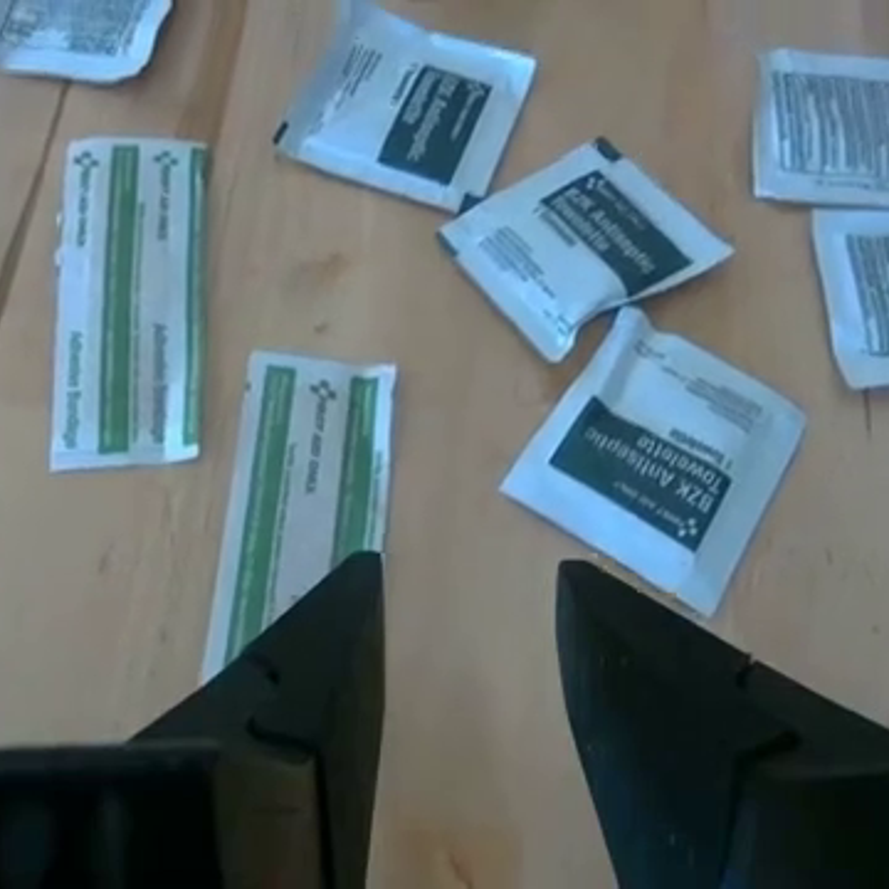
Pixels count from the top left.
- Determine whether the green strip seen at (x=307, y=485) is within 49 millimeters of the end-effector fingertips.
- no
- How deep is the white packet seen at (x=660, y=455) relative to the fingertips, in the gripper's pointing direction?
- 74 millimeters
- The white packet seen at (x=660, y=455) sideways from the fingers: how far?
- right: 47 millimeters
